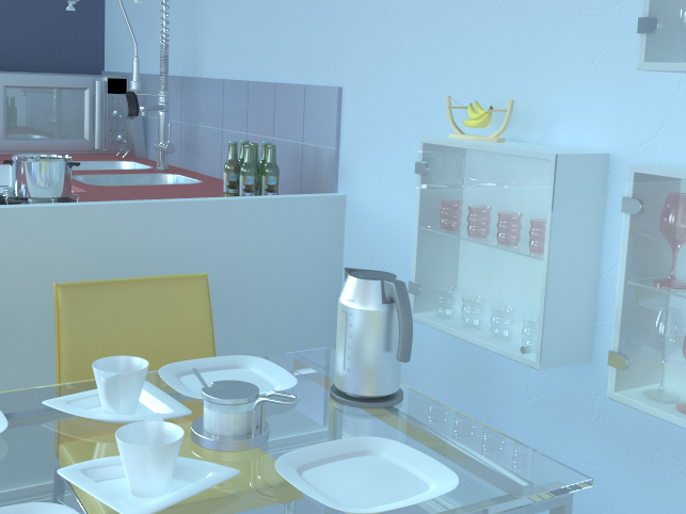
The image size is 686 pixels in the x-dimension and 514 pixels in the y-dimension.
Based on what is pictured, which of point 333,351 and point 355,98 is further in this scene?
point 355,98

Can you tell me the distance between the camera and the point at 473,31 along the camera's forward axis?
231 centimetres

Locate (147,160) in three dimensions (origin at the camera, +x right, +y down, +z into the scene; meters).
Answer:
(-0.85, -0.42, 4.07)

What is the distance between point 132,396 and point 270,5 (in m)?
1.94

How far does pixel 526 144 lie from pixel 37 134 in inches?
104

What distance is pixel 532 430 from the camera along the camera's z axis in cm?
224

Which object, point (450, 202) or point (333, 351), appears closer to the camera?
point (333, 351)

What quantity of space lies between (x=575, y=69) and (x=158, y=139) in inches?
79.9

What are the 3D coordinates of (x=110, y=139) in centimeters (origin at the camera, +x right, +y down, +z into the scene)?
(-106, -54, 427)

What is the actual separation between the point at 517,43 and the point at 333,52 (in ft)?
2.63

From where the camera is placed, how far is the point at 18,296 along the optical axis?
2.36 metres

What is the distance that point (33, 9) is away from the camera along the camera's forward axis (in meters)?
4.34

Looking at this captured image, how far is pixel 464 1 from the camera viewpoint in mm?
2328

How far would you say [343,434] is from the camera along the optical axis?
5.03 ft

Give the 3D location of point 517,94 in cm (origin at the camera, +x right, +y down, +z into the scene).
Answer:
(41, -38, 220)

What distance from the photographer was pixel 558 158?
1.90m

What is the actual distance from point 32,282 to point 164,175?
4.24ft

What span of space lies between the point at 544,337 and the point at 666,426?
0.29 metres

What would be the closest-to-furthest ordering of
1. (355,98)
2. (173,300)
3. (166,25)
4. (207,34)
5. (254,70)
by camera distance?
(173,300), (355,98), (254,70), (207,34), (166,25)

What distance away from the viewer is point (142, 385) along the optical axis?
156 centimetres

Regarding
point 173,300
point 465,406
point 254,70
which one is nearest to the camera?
point 173,300

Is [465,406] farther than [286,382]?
Yes

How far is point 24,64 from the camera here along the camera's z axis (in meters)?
4.36
